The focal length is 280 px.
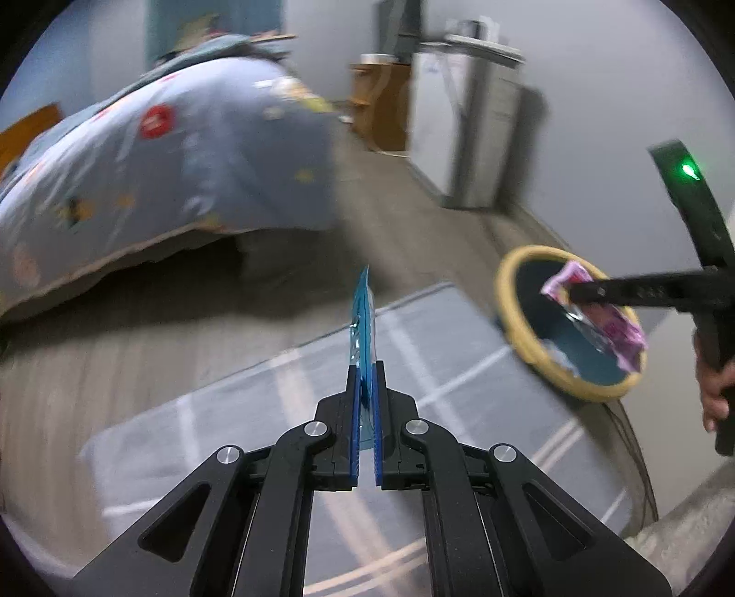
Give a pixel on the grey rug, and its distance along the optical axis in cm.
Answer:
(293, 403), 25.2 cm

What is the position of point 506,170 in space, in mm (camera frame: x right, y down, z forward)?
(541, -518, 919)

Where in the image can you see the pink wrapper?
(616,330)

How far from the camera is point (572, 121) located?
0.548 metres

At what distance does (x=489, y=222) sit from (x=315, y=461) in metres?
1.019

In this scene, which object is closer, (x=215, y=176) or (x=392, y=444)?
(x=392, y=444)

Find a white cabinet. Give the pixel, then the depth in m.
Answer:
[477,128], 0.735 m

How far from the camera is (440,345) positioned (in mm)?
299

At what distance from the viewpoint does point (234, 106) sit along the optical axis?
1.225 feet

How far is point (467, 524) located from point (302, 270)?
711 millimetres

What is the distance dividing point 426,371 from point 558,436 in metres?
0.164

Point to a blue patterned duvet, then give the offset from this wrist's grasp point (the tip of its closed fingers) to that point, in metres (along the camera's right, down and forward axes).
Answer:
(161, 151), offset (-0.393, -0.324, 0.242)

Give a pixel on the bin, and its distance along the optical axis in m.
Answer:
(509, 294), 0.306 m

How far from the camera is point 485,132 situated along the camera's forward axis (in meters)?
0.748

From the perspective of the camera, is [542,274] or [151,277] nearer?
[542,274]

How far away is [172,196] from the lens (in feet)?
1.411

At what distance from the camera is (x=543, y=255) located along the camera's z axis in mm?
375

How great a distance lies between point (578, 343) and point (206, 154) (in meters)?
0.762

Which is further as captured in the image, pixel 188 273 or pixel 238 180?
pixel 188 273

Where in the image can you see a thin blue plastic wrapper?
(362,322)

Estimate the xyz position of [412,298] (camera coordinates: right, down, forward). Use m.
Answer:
(0.054, -0.006, 0.340)

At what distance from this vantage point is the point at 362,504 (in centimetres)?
19.3

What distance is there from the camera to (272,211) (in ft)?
1.637
